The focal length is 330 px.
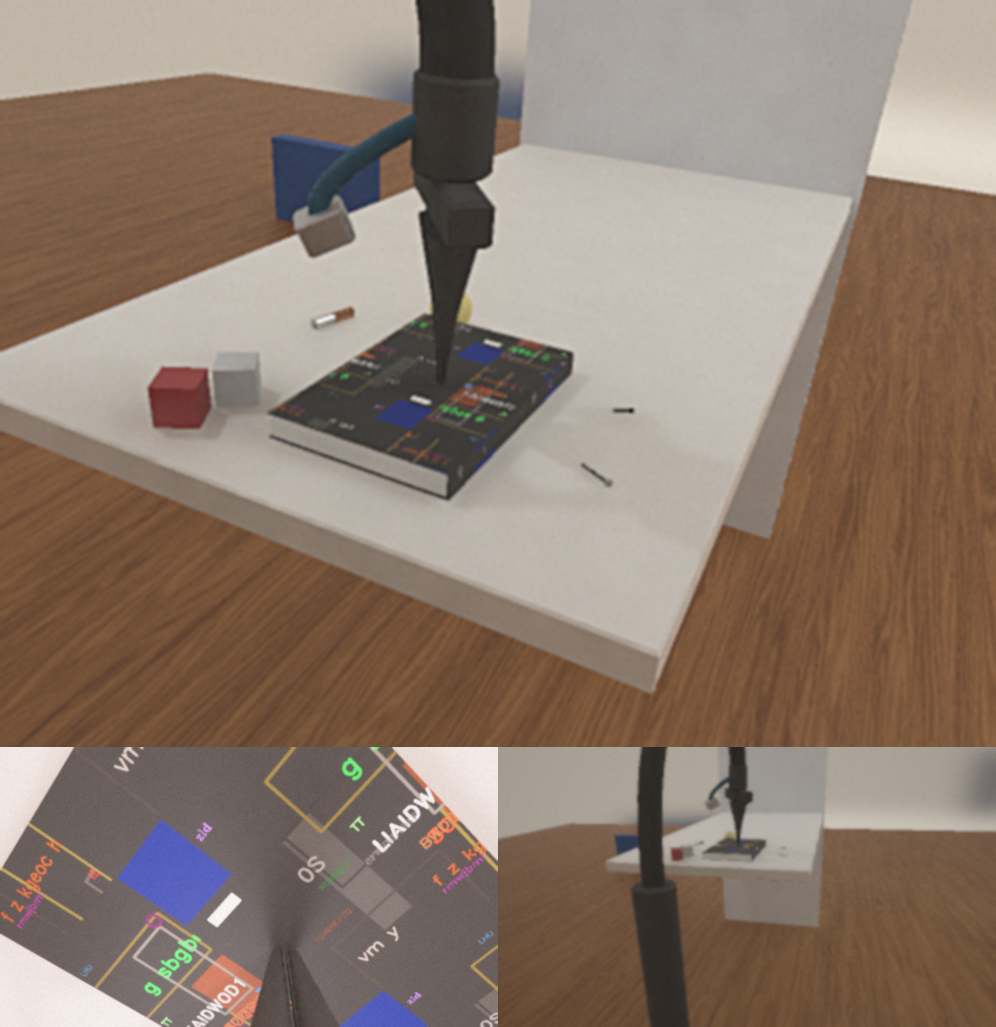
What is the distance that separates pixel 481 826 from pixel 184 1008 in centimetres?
14.8

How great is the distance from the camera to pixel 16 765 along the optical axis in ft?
0.413

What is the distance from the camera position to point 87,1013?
6.81 inches

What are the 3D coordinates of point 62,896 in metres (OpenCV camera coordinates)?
(-0.070, 0.003, 0.125)

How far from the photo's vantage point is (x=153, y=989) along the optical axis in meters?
0.143

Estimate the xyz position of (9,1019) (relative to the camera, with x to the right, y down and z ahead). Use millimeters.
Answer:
(-124, 69, 173)

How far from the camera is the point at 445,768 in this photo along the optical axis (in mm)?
129

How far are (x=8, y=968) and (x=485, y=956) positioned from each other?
8.49 inches

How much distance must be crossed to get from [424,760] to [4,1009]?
226 mm

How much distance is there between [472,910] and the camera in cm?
13.1

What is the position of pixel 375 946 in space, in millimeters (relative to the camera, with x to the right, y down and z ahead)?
(52, 24, 137)

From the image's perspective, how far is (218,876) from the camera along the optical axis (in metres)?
0.123

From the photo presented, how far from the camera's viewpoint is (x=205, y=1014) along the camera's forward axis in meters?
0.149

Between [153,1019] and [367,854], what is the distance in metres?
0.114

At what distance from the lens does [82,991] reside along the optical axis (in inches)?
6.59

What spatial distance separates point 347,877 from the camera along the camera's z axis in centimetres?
12.4

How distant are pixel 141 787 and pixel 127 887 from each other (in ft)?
0.122
